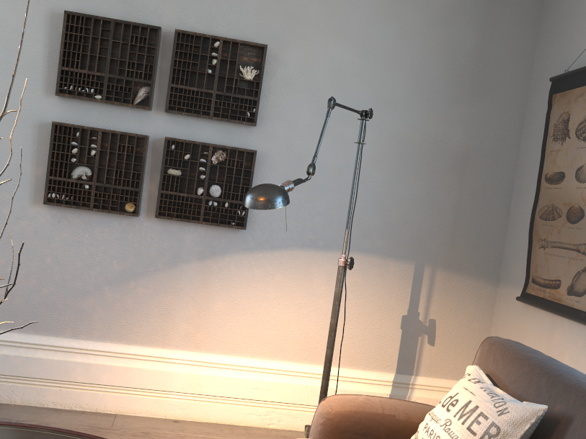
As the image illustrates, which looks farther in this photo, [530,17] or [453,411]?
[530,17]

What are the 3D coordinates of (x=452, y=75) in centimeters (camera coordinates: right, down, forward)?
(86, -78, 346)

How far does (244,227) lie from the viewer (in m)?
3.30

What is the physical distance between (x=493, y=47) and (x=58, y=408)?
9.78 feet

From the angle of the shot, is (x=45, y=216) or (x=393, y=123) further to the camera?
(x=393, y=123)

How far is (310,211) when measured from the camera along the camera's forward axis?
3400mm

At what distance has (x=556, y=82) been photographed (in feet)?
10.3

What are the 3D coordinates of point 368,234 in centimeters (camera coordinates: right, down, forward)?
(41, 8, 345)

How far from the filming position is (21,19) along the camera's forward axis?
3.17 m

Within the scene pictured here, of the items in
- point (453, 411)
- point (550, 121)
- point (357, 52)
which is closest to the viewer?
point (453, 411)

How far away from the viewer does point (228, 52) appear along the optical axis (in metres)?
3.28

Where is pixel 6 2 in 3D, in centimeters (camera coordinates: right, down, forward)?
(-141, -107, 316)

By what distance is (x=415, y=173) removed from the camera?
346cm

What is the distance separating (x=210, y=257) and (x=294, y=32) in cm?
125

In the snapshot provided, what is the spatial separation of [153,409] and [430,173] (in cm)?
193

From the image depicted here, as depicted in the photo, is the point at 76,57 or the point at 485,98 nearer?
the point at 76,57

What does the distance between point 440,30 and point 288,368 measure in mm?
1985

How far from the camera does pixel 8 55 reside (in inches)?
125

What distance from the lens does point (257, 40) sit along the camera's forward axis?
10.9 feet

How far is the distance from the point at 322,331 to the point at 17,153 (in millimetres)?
1816

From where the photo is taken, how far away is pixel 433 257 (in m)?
3.50

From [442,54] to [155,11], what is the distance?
152 cm

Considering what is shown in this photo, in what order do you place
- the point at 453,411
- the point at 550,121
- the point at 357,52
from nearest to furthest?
1. the point at 453,411
2. the point at 550,121
3. the point at 357,52
